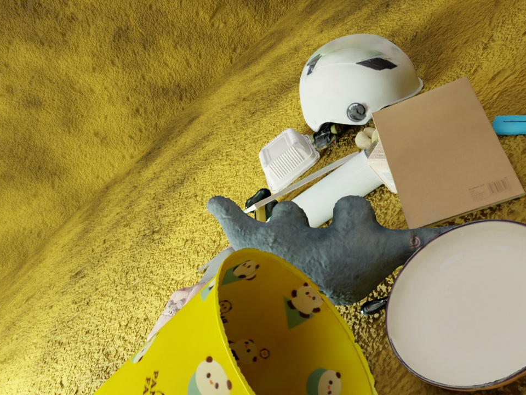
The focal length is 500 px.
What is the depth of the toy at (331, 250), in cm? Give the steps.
Edge pixels: (219, 224), (452, 226)
True size parallel to the image plane ≈ 29.7 cm
Size in pixels = √((452 − 219)² + (226 − 224)²) = 233 px
Depth = focal length × true size ÷ size in pixels = 500 × 29.7 ÷ 233 = 63.7 cm
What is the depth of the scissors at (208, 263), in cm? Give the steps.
Edge pixels: (256, 215), (202, 271)
True size parallel to the image plane ≈ 15.7 cm
Size in pixels = √((256 − 202)² + (271 − 215)²) = 78 px
Depth = focal length × true size ÷ size in pixels = 500 × 15.7 ÷ 78 = 100.6 cm
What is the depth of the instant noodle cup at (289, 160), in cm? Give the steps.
Edge pixels: (264, 175), (309, 138)
True size parallel to the image plane ≈ 13.2 cm
Size in pixels = √((309 − 264)² + (175 − 138)²) = 58 px
Depth = focal length × true size ÷ size in pixels = 500 × 13.2 ÷ 58 = 113.8 cm
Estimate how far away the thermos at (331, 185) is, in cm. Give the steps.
Edge pixels: (305, 213), (371, 168)
True size parallel to the image plane ≈ 13.8 cm
Size in pixels = √((371 − 305)² + (213 − 168)²) = 80 px
Depth = focal length × true size ÷ size in pixels = 500 × 13.8 ÷ 80 = 86.2 cm
